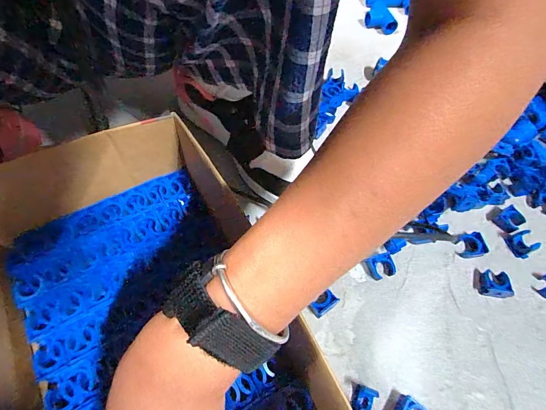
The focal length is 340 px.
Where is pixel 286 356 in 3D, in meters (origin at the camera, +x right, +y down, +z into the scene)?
(0.011, 0.133, 0.299)

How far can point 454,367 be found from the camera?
34.3cm

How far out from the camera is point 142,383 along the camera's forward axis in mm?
169

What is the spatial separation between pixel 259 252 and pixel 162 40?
0.239 meters

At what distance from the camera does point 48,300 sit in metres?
0.312

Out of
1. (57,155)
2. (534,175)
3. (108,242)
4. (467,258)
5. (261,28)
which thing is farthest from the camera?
(534,175)

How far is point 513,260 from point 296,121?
333mm

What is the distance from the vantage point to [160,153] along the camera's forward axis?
352 millimetres

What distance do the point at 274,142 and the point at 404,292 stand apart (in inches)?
9.08

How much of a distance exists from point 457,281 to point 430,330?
0.222 ft

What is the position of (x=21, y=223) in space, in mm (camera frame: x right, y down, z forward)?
(-250, 18, 333)

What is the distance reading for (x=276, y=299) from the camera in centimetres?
16.0

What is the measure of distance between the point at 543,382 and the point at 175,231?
40.2 cm

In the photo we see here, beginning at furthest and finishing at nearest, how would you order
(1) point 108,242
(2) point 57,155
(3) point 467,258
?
(3) point 467,258, (1) point 108,242, (2) point 57,155

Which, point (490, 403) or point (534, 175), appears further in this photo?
point (534, 175)

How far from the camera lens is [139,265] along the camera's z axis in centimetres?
33.7

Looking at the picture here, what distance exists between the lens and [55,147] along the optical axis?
0.299 m

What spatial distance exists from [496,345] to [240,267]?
1.096 feet

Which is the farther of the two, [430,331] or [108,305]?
[430,331]

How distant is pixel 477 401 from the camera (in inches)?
12.94

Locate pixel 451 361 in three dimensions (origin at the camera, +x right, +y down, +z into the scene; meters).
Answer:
(0.180, 0.158, 0.346)

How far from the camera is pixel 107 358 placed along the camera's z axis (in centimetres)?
29.5
